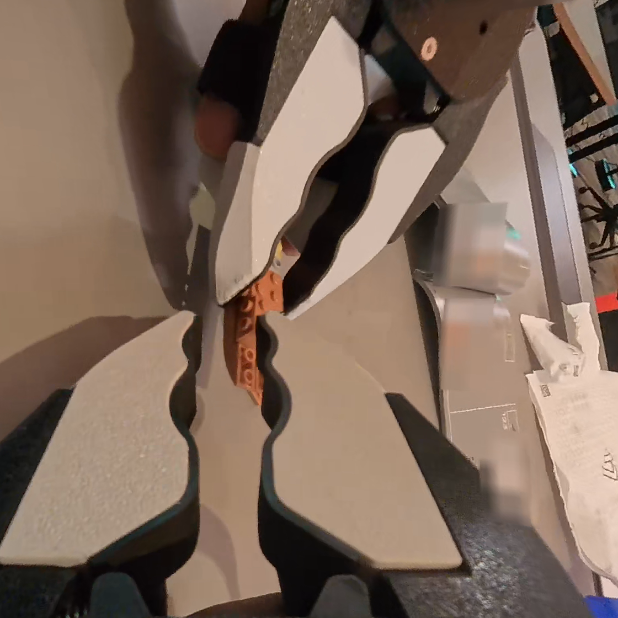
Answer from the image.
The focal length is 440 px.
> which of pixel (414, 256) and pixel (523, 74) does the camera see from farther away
Pixel (523, 74).
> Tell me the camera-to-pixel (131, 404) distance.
Somewhere near 3.3 inches.
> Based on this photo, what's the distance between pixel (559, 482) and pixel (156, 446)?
Around 17.4 inches.
